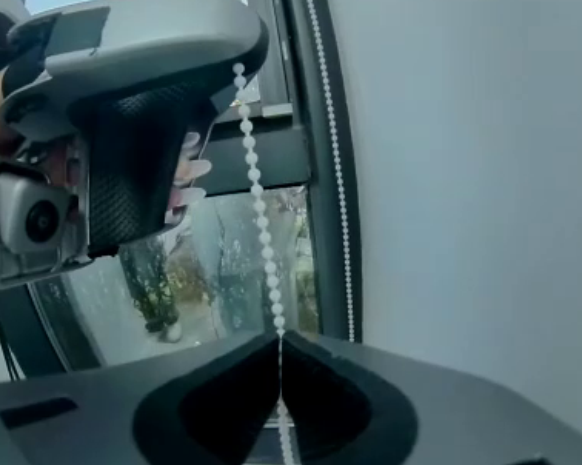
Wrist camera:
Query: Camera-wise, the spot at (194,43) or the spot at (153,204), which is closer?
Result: the spot at (194,43)
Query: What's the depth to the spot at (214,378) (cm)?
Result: The camera is 5.2 centimeters from the spot at (214,378).
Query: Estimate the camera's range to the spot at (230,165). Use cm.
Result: Estimated at 25.6 centimeters.
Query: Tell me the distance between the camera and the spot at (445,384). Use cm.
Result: Maybe 4.5 centimeters.
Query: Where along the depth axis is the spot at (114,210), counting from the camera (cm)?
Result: 10.5 centimeters.
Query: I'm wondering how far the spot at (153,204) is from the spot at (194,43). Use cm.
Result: ~7.9 centimeters
